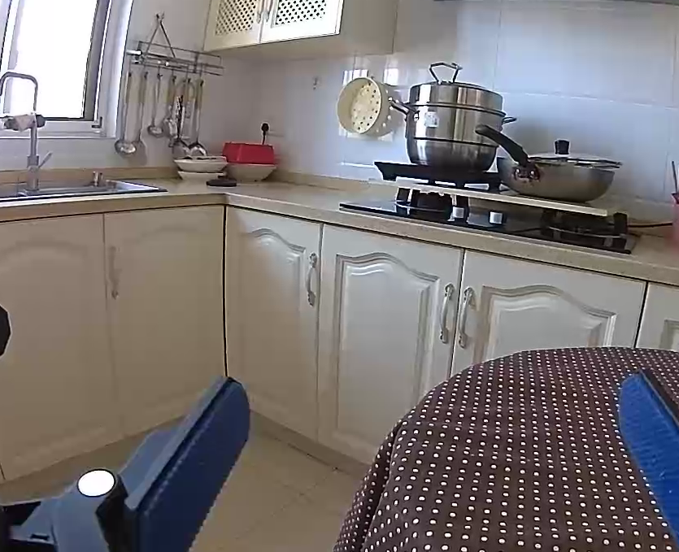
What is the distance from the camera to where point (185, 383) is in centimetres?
157.7

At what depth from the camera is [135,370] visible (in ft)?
4.624

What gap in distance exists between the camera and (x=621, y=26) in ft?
4.050

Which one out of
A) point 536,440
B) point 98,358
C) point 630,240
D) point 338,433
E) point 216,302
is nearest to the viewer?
point 536,440

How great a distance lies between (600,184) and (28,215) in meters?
1.428

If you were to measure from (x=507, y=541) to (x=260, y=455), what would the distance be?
4.512 feet

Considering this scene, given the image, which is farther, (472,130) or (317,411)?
(317,411)

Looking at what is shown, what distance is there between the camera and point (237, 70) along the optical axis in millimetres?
2119

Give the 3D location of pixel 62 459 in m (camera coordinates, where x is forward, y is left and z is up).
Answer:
(1.221, 0.822, -0.530)

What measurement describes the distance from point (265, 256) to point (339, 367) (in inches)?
15.54

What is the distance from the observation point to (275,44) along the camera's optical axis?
1.779 metres

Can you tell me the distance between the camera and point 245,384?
65.68 inches

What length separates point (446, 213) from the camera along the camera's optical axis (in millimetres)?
1312

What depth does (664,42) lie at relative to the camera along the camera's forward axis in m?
1.158

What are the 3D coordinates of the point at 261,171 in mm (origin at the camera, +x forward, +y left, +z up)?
(2100, 341, 440)

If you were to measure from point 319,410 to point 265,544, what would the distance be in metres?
0.451

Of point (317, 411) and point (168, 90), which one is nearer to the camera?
point (317, 411)

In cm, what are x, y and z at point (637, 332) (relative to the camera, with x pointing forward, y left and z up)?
(87.7, -59.0, -12.5)

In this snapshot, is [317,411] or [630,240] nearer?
[630,240]

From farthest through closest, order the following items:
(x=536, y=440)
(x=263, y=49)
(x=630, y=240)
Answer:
(x=263, y=49), (x=630, y=240), (x=536, y=440)

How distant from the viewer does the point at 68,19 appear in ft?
5.174

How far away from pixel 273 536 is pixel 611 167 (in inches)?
50.79

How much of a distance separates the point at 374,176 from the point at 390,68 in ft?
1.377
